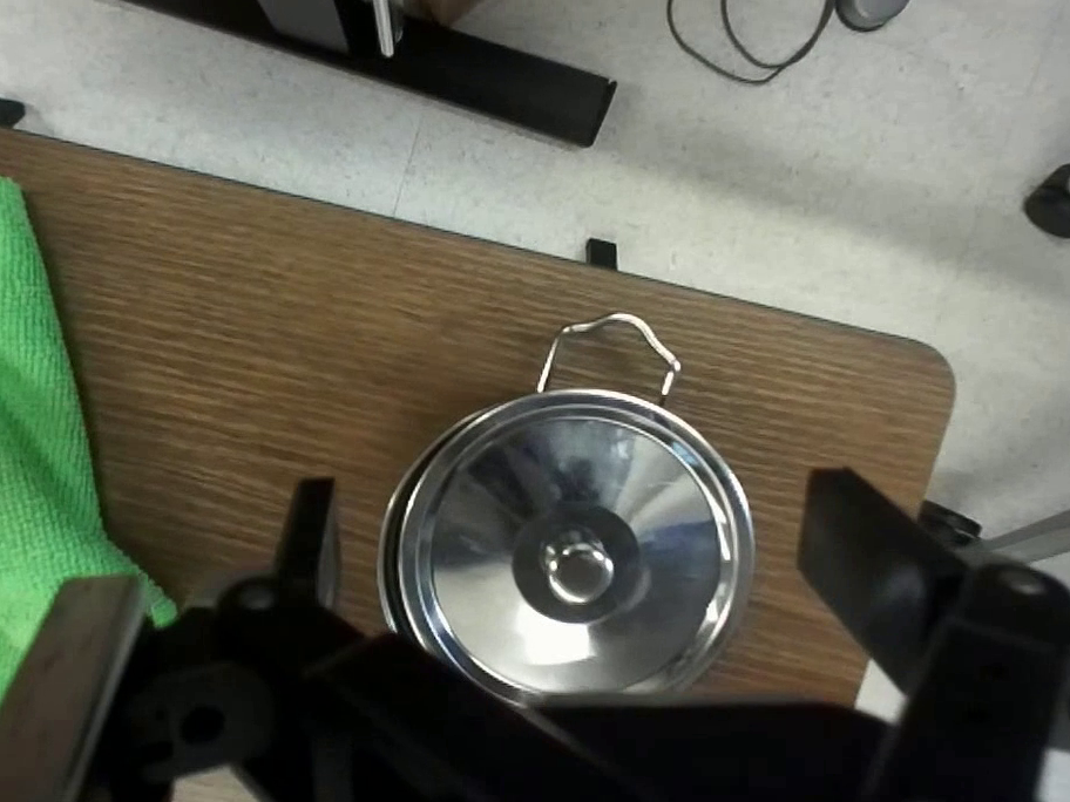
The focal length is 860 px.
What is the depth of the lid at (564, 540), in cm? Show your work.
Real size ≈ 10.7 cm
Edges: (432, 452), (720, 644)
Apparent size = sqrt((720 - 432)^2 + (644 - 452)^2) = 346 px
Depth = focal length * real size / apparent size = 860 * 10.7 / 346 = 26.6 cm
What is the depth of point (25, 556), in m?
0.242
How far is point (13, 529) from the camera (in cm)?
24.1
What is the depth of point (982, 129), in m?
0.928
